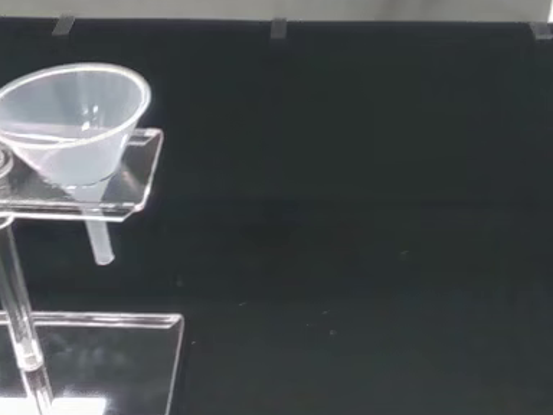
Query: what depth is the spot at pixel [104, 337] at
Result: about 63.4 cm
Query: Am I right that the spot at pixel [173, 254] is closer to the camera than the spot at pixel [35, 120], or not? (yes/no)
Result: no
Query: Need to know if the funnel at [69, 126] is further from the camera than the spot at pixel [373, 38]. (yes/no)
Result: no
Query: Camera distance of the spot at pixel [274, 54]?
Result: about 96.5 cm
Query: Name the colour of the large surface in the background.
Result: Black
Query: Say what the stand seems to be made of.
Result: The stand seems to be made of clear plastic, such as acrylic.
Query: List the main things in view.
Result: A funnel, a clear stand, a black surface, pieces of grey tape
